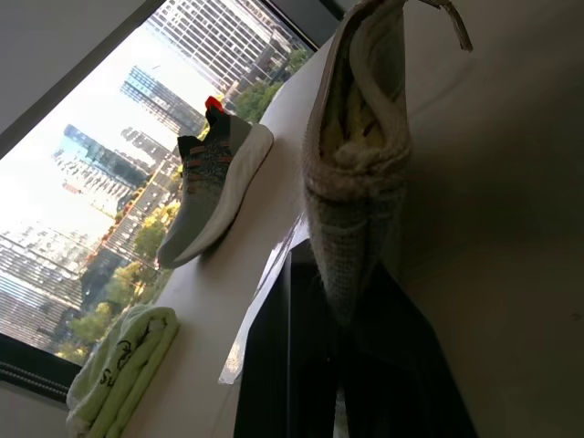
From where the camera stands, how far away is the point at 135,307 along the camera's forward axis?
1.385 ft

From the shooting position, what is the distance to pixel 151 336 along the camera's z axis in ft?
1.271

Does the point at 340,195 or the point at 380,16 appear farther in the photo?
the point at 380,16

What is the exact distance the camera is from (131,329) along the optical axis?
0.374 metres

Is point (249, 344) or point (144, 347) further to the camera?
point (144, 347)

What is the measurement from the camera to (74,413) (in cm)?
33.3

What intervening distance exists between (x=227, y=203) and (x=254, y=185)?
5.4 cm

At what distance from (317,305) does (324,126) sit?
0.033 metres

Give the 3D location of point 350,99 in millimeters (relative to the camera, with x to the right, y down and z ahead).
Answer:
(12, -24, 71)

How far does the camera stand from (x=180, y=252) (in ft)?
1.472

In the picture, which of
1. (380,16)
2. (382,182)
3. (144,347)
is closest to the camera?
(382,182)

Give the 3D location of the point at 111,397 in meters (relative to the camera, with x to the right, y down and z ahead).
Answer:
(-0.175, 0.174, 0.352)

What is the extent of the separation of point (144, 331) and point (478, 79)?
0.376m

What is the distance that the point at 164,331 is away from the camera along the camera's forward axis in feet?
1.286

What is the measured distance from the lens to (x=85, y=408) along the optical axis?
33.3 cm

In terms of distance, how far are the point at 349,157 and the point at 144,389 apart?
0.398m

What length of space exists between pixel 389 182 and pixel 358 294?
21 mm

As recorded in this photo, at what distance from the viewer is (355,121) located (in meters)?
0.068

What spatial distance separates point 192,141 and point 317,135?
450 millimetres

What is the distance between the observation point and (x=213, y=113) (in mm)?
509

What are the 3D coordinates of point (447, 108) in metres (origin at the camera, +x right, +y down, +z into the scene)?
(0.092, -0.066, 0.209)

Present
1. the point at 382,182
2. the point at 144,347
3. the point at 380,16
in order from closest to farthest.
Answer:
1. the point at 382,182
2. the point at 380,16
3. the point at 144,347
